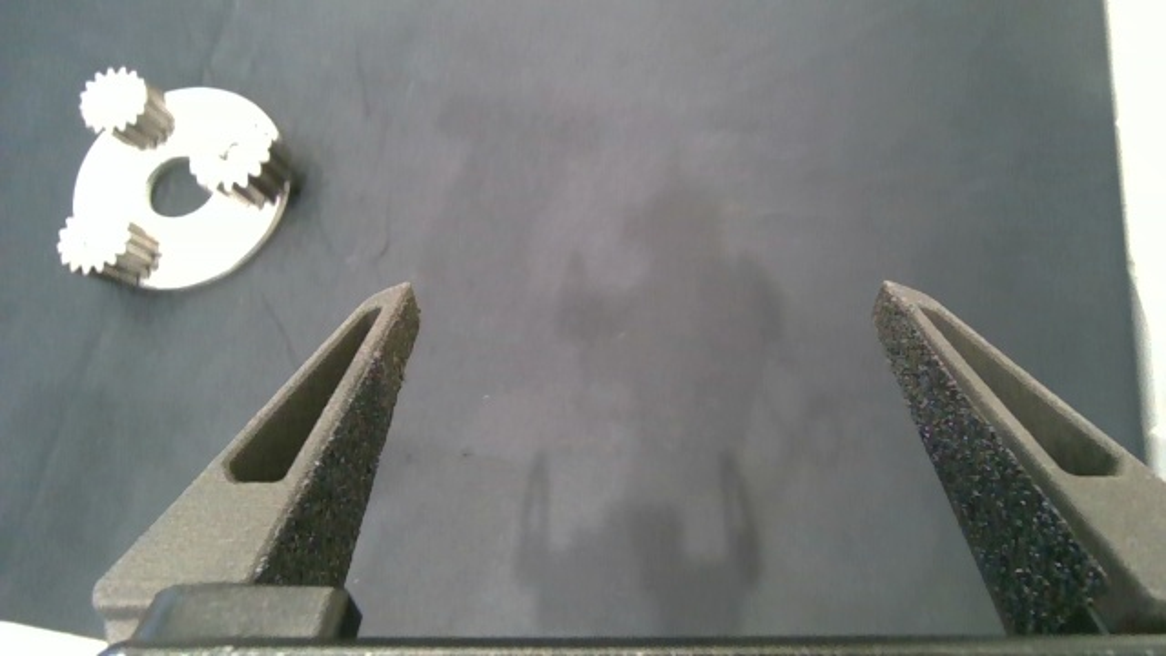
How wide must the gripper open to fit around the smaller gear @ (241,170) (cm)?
4.7 cm.
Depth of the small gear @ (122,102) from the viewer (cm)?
36.6 cm.
